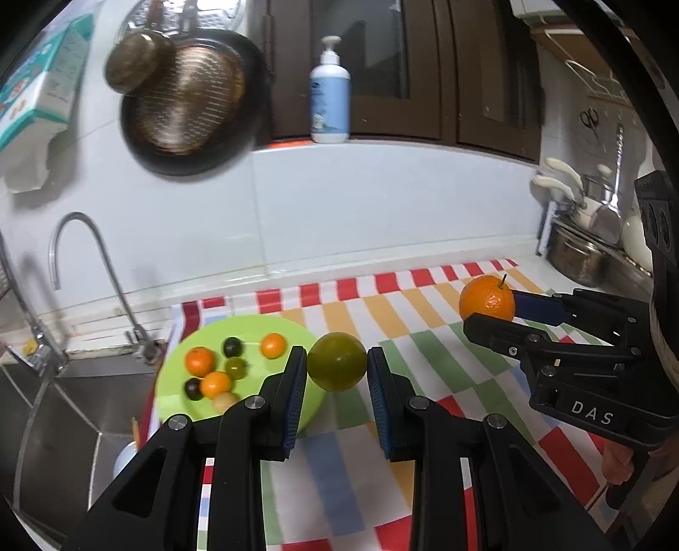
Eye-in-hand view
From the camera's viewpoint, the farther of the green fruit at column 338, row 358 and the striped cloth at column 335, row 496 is the striped cloth.
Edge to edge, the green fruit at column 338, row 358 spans 3 cm.
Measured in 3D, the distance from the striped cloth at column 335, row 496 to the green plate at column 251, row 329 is 25 cm.
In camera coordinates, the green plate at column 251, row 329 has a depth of 36 cm.
